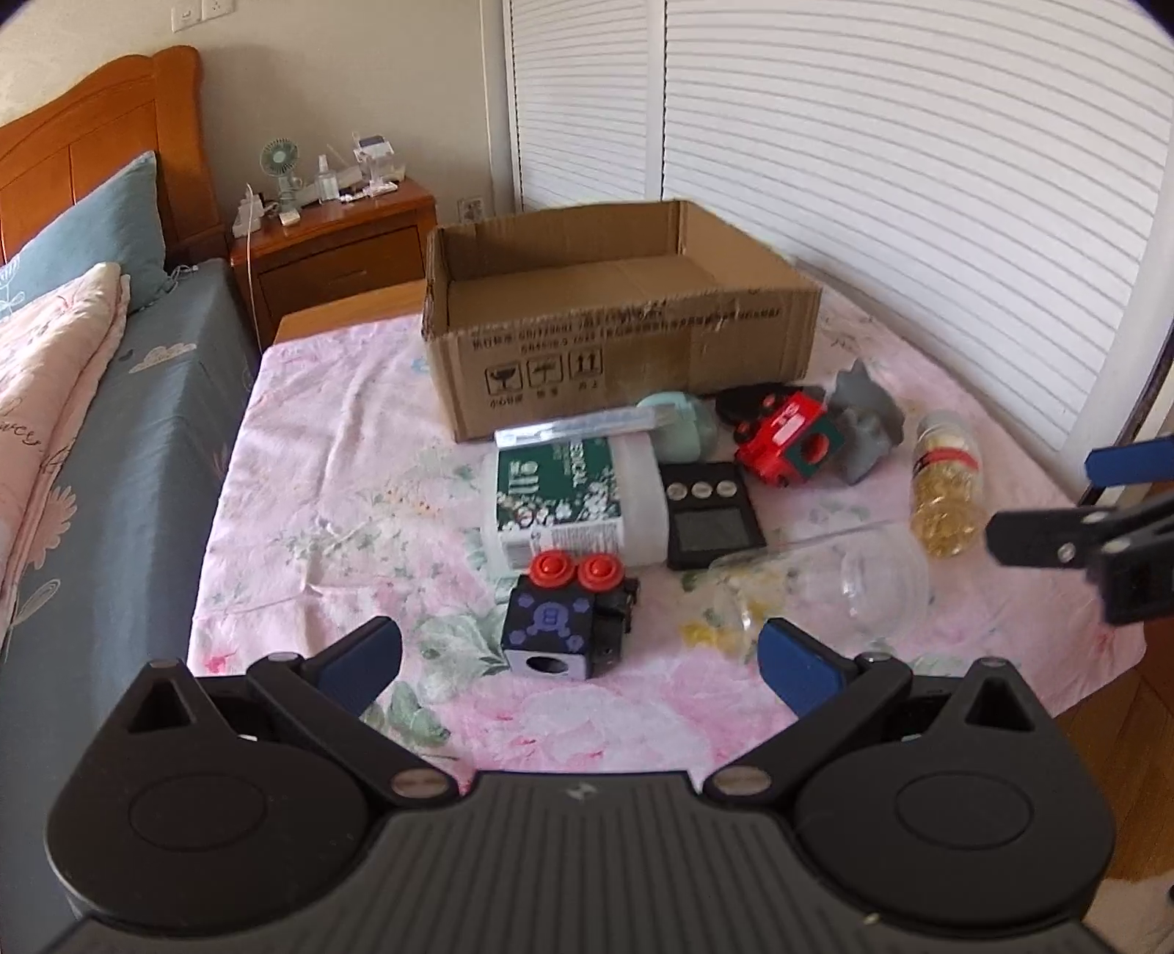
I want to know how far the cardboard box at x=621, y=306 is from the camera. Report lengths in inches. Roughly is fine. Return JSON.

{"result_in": 11}

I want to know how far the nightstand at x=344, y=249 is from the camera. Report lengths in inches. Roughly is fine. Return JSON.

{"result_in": 40}

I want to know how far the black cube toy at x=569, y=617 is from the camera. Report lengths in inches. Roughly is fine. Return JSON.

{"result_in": 8}

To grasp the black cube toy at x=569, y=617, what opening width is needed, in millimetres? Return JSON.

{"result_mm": 50}

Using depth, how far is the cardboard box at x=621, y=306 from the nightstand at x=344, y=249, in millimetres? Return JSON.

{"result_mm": 993}

